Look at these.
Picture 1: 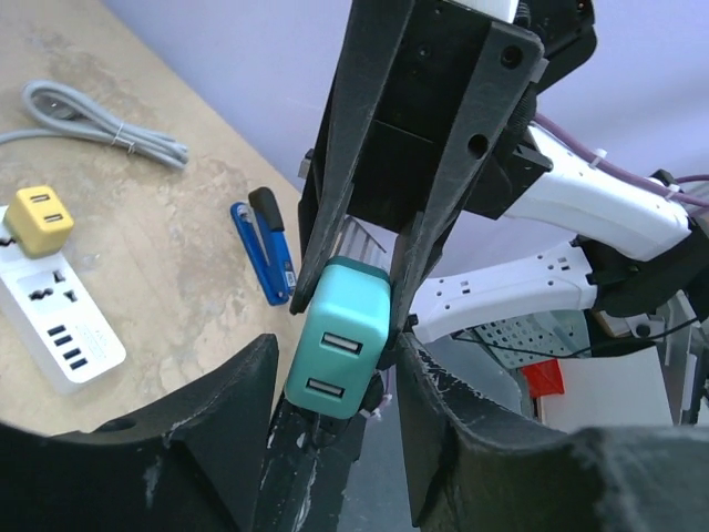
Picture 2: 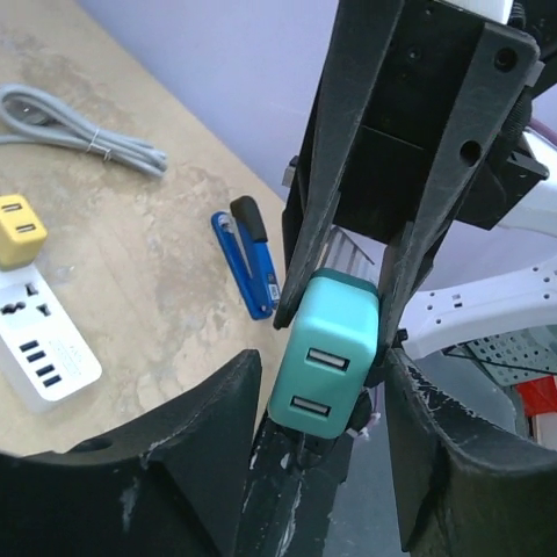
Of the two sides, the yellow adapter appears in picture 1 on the left.
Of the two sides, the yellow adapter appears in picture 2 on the left.
